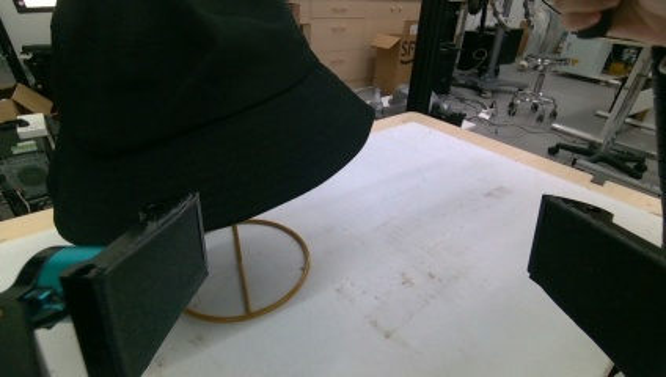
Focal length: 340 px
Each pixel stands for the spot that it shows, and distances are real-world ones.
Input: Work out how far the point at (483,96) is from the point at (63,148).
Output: about 365cm
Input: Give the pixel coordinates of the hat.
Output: (189,102)
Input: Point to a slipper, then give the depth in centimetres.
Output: not in frame
